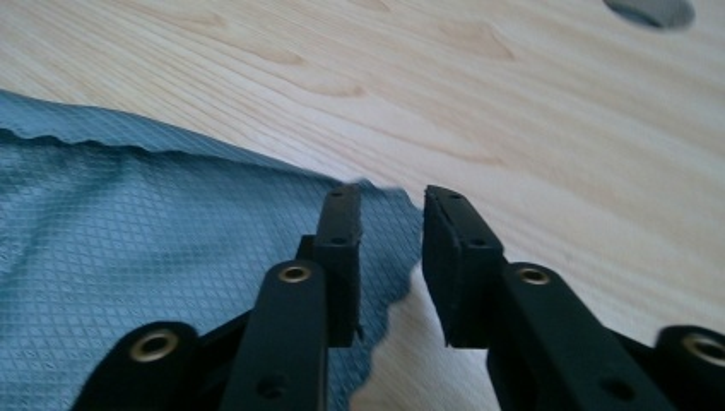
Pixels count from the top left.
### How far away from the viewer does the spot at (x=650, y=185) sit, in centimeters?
14.3

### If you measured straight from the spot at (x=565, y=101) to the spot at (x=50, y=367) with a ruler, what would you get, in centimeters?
20.8

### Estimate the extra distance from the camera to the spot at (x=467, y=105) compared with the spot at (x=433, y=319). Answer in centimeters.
4.5

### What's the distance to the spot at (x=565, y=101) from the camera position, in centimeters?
16.4

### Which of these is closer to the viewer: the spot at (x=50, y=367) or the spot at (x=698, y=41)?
spot at (x=50, y=367)

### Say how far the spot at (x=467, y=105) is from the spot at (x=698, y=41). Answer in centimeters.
13.6

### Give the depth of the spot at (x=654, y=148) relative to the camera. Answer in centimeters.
15.3

